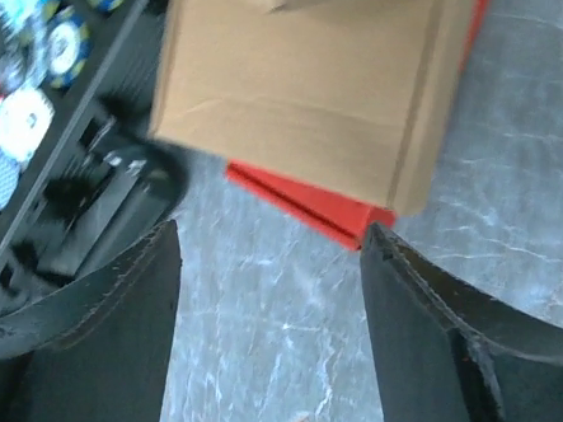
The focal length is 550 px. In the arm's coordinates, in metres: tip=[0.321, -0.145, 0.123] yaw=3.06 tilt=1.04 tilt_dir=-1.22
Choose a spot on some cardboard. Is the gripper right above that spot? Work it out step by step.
Cardboard: at (306, 92)
Spot straight below the gripper: (423, 210)
Error right in the picture ~ -0.028 m
Error up in the picture ~ 0.048 m
Picture right, in the arm's axes = (cos(yaw), sin(yaw)) = (cos(3.06), sin(3.06)) = (-0.997, 0.082)
Picture up, in the arm's axes = (-sin(yaw), cos(yaw)) = (-0.082, -0.997)
Move = error right * picture right + error up * picture up = -0.028 * (-0.997, 0.082) + 0.048 * (-0.082, -0.997) = (0.024, -0.050) m
Target = tip + move = (0.321, -0.145) + (0.024, -0.050) = (0.345, -0.195) m
Length of the move = sqrt(0.024**2 + (-0.050)**2) = 0.055 m
Lined up (within 0.02 m)? 0.055 >= 0.02, so no
